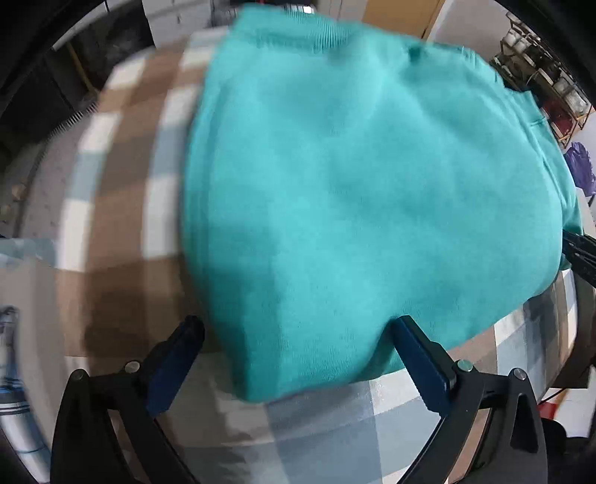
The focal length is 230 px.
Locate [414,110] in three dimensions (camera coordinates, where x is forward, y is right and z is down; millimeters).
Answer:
(132, 87, -108)

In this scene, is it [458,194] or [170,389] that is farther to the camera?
[458,194]

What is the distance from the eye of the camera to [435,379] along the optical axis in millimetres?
62

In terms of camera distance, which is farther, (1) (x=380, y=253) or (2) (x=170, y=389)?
(1) (x=380, y=253)

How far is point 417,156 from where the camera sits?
12.7 cm

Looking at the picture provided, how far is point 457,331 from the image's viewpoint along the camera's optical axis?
0.117 metres

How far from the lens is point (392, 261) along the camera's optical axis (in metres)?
0.118

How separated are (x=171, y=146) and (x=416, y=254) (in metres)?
0.172

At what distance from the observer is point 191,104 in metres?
0.132

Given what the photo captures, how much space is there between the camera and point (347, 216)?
4.60 inches

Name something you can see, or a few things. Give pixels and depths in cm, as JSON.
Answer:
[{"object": "teal sweatshirt", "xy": [354, 186], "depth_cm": 11.8}]

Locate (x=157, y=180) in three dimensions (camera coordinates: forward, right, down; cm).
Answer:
(12.1, -9.1, -4.7)

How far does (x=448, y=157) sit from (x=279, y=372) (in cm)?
17.7

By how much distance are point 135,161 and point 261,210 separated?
0.109m

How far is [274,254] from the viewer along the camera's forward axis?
100mm

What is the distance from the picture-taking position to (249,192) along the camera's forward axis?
104mm

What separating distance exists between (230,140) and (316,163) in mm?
48
